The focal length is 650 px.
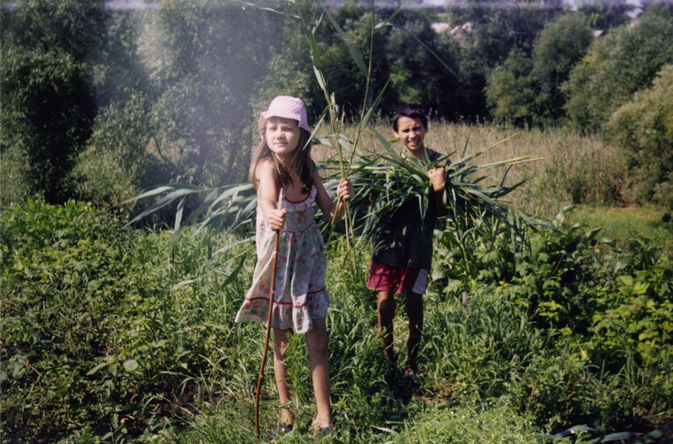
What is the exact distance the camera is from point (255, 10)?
739 cm

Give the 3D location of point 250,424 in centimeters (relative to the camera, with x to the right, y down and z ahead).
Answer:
(-39, 92, 293)

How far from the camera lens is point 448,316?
12.4 ft

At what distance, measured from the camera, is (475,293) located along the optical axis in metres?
4.13

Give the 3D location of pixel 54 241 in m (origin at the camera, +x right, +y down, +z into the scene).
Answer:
(-2.39, 0.17, 5.48)

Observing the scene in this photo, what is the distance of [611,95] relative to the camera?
555 inches

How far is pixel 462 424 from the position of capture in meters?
2.48

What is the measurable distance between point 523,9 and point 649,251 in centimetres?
2044

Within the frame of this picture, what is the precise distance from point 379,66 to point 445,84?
304 centimetres

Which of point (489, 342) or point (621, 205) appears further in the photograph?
point (621, 205)

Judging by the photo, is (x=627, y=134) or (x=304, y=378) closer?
(x=304, y=378)

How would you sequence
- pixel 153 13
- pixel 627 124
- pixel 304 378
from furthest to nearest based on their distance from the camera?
pixel 627 124 → pixel 153 13 → pixel 304 378

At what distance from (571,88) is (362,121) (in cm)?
1665

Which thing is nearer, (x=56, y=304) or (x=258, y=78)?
(x=56, y=304)

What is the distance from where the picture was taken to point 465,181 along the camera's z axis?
3535 mm

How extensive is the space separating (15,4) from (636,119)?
8.25 metres

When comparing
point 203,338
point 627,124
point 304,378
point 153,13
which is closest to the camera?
point 304,378

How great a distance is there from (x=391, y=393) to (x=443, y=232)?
1.98 m

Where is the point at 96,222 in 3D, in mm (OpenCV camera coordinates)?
(-2144, 4, 5777)

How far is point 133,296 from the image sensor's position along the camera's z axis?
3969 millimetres

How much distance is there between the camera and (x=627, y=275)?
14.4 feet

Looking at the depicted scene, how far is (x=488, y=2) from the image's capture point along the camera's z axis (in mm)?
23188

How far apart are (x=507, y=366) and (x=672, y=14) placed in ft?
62.0
